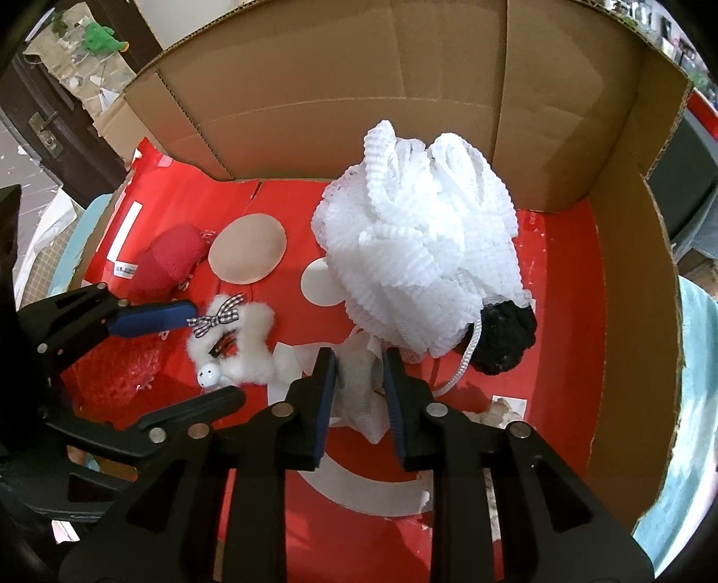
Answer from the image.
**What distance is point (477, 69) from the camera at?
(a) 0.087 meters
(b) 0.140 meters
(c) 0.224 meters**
a

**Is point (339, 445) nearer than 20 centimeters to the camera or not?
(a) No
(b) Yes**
b

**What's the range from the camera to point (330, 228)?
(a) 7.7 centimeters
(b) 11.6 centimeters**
b

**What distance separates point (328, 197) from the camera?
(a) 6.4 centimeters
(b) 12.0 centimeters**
b

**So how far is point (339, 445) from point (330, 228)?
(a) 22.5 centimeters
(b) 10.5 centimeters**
b

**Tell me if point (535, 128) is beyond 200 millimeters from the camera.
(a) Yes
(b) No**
b

